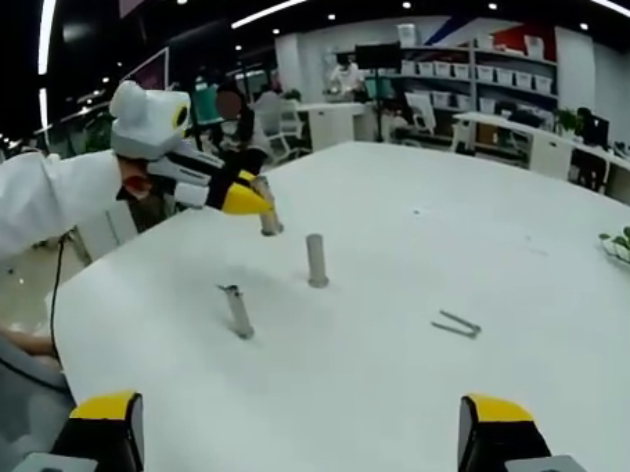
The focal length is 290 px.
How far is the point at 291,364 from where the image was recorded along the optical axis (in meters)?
0.258

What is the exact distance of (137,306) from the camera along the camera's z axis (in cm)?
34.9

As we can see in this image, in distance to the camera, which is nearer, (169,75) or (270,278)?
(270,278)

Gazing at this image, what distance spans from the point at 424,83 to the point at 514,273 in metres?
5.460

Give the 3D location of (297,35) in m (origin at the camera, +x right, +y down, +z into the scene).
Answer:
(-0.258, -4.295, 5.201)

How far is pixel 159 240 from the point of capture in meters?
0.532

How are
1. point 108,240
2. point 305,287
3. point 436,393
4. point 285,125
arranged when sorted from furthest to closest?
point 285,125 > point 108,240 > point 305,287 > point 436,393

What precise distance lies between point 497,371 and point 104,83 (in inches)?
236.04

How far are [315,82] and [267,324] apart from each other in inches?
244.68

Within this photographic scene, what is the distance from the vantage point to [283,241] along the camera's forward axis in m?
0.473

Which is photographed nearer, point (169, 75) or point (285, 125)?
point (169, 75)

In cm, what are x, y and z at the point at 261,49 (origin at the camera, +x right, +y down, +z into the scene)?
(-100.2, -394.9, 519.3)

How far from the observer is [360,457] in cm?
17.2

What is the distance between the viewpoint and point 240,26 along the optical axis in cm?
479.2

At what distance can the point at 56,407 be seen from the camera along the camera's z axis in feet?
0.600

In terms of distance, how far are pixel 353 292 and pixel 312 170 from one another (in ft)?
1.799

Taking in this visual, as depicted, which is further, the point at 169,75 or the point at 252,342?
the point at 169,75

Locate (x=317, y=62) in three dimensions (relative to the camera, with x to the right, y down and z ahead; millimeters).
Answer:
(142, -3676, 5471)

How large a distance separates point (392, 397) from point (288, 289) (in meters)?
0.190

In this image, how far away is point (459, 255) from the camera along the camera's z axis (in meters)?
0.399

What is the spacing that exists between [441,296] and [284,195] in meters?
0.436

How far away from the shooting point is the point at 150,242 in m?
0.528

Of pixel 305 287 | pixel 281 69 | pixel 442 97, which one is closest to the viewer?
pixel 305 287
